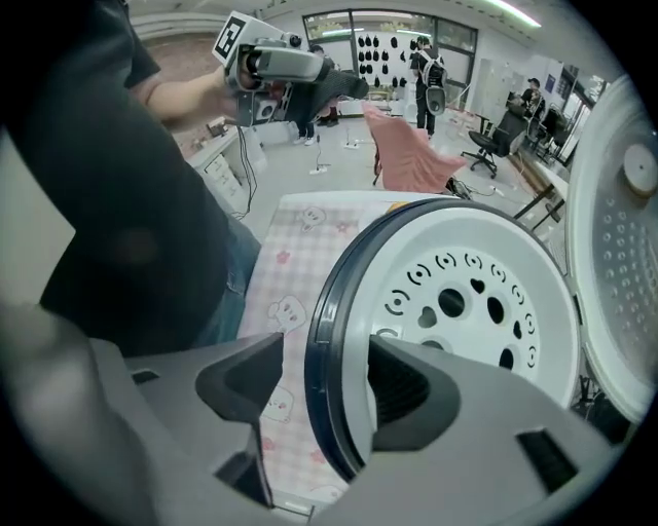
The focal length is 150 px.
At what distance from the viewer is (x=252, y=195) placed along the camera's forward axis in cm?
191.0

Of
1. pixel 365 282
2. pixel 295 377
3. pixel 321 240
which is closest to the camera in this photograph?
pixel 365 282

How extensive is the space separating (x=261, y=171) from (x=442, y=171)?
95.64 inches

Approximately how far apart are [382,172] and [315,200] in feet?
3.344

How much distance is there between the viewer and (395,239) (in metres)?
0.122

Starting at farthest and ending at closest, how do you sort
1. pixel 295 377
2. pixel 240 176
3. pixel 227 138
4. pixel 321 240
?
pixel 240 176
pixel 227 138
pixel 321 240
pixel 295 377

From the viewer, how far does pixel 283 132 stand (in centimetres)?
245.1

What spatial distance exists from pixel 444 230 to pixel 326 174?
204.0cm

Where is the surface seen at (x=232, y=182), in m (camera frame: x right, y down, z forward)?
(-1.219, -1.009, 1.684)

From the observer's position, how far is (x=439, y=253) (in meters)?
0.132

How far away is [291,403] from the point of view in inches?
9.36

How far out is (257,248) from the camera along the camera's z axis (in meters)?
0.406

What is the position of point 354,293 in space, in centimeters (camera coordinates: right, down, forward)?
(1.9, 2.4, 11.1)

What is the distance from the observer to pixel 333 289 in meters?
0.113

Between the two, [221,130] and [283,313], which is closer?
[283,313]

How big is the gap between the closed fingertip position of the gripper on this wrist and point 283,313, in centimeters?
24.5

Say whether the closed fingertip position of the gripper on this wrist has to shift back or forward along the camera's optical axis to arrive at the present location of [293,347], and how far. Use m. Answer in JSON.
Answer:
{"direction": "forward", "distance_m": 0.183}

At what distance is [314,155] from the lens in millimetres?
2132

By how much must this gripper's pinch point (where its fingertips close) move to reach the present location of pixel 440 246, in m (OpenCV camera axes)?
(0.116, -0.068, 0.025)

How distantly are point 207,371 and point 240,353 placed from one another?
21 millimetres

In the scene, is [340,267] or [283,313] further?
[283,313]

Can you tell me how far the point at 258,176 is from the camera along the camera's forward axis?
2.129 meters

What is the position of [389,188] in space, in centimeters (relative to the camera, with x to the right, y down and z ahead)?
(52.2, -62.2, 121.2)

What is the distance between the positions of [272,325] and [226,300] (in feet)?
0.369

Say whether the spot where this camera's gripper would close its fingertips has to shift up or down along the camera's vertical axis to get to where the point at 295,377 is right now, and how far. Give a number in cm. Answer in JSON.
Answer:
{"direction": "down", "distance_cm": 17.7}

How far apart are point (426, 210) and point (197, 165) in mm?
1984

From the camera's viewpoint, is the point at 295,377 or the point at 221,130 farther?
the point at 221,130
